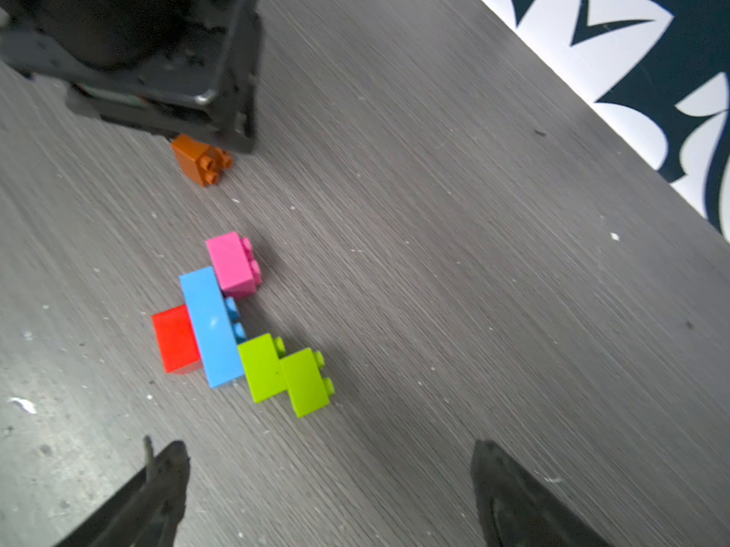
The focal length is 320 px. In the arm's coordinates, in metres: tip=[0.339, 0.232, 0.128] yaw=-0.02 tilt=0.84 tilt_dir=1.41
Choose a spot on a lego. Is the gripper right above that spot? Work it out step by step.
Lego: at (213, 313)
Where the gripper would land: (318, 429)
Offset right in the picture ≈ -0.064 m
Offset up in the picture ≈ 0.059 m
Picture right, in the arm's axes = (cos(yaw), sin(yaw)) = (cos(-0.02), sin(-0.02)) = (1.000, -0.020)
Picture up, in the arm's axes = (-sin(yaw), cos(yaw)) = (0.020, 1.000)
Move = offset right * picture right + offset up * picture up = -0.064 * (1.000, -0.020) + 0.059 * (0.020, 1.000) = (-0.063, 0.060) m
New position = tip + move = (0.339, 0.232) + (-0.063, 0.060) = (0.276, 0.292) m
Length of the move = sqrt((-0.063)^2 + 0.060^2) = 0.087 m
Lined up (within 0.02 m)? 0.087 >= 0.02, so no
